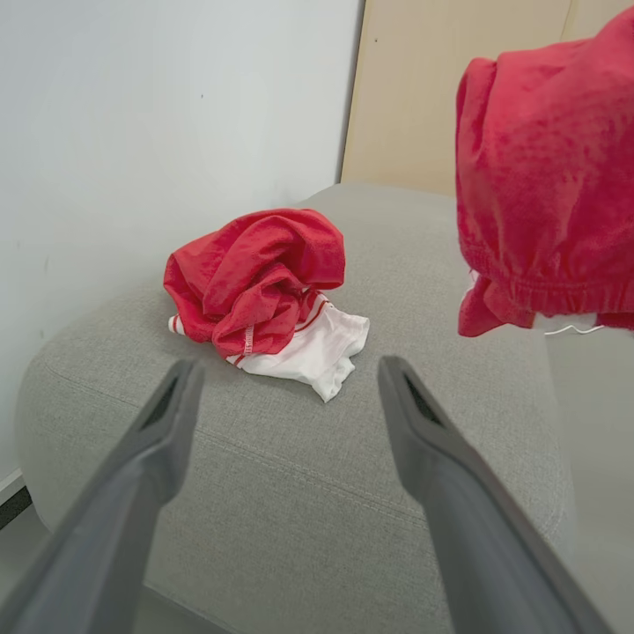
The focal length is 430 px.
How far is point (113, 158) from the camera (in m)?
0.621
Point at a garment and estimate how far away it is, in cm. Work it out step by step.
Pixel: (249, 276)
Opposite edges: (187, 244), (366, 334)
Apparent size = √((366 - 187)² + (334 - 244)²) = 200 px
True size ≈ 19.7 cm
Depth = focal length × true size / apparent size = 430 × 19.7 / 200 = 42.4 cm
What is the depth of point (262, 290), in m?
0.388
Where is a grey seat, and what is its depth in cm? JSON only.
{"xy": [292, 553], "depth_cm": 33.7}
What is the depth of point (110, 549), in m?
0.064
